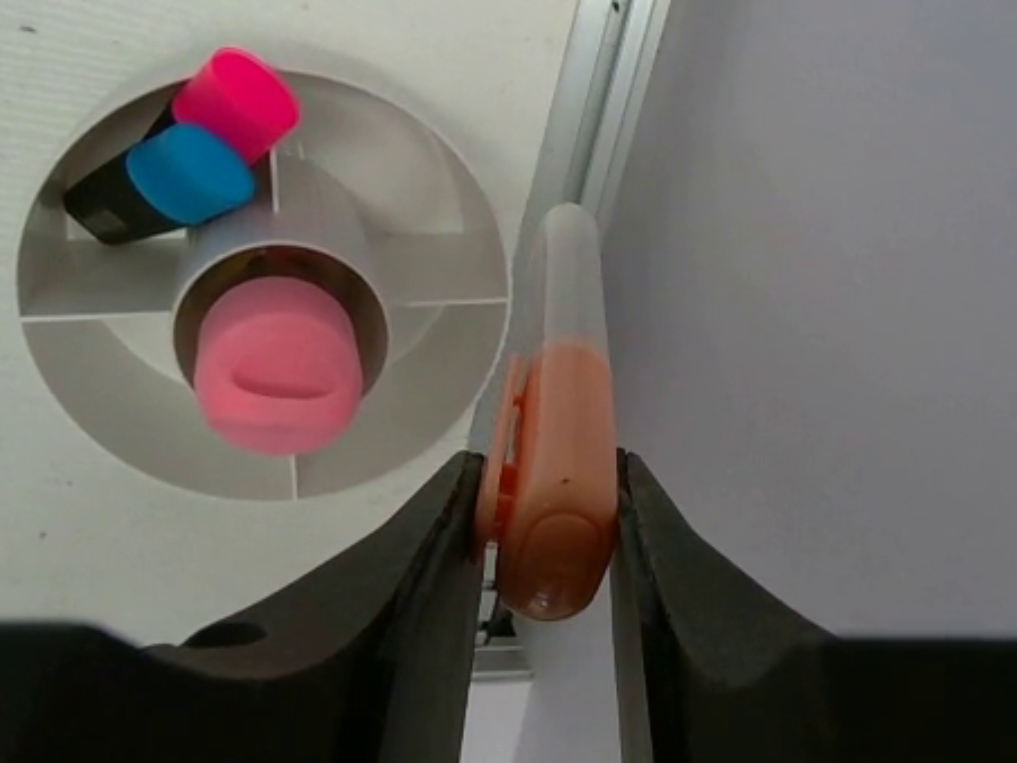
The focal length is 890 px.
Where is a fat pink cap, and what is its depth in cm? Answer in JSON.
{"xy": [275, 370], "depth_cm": 22.1}
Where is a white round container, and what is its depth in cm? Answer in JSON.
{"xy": [73, 370], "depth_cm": 28.3}
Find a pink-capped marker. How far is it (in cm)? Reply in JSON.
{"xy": [237, 100], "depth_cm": 23.1}
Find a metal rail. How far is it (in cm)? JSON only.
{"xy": [619, 21], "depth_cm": 38.9}
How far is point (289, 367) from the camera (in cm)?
22.3
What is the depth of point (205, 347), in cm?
22.4
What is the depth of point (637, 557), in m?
0.10
